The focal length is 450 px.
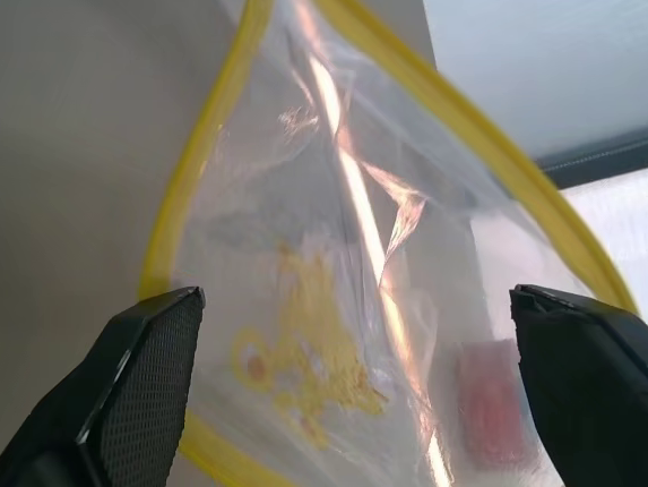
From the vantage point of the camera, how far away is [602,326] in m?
0.071

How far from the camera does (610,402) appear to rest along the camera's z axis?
0.214 ft

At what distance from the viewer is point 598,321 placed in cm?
7.2

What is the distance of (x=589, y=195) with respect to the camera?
2.582 ft

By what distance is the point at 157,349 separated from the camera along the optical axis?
73mm

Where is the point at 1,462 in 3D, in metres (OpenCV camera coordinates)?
(-0.041, 0.028, 0.054)

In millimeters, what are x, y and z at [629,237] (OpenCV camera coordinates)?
(511, -10, 750)

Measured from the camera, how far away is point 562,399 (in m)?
0.077

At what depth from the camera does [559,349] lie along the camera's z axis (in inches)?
3.11

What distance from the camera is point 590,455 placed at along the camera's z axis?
0.070 metres

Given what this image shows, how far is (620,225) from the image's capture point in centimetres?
76.0
